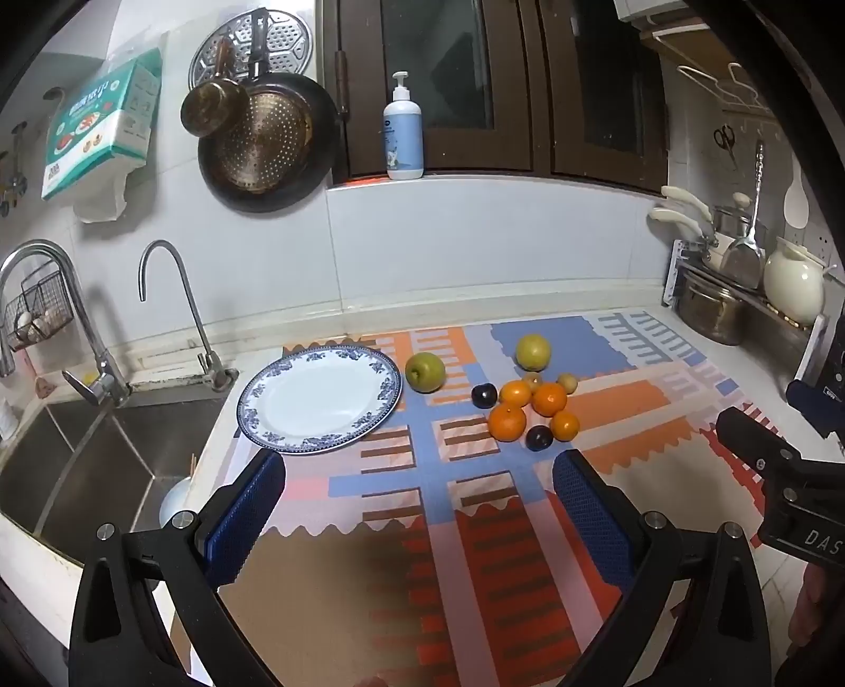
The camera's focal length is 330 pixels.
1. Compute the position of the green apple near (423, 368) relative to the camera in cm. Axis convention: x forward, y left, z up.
38.3, -0.7, -1.1
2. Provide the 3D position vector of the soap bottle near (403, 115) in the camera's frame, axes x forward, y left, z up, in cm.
38.5, 2.2, 36.3
